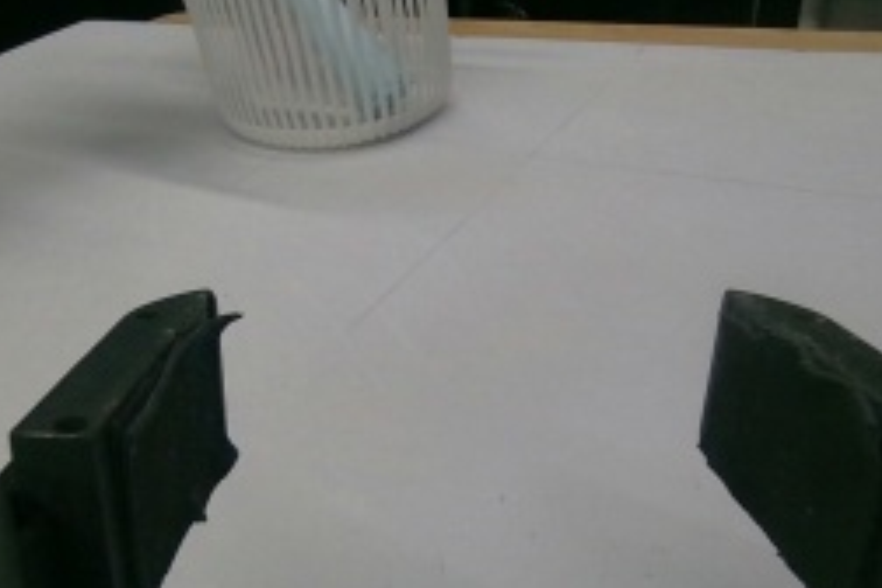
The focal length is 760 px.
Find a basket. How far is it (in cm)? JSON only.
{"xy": [316, 8], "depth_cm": 31.6}
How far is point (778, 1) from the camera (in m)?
1.464
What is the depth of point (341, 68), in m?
0.333
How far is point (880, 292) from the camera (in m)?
0.222
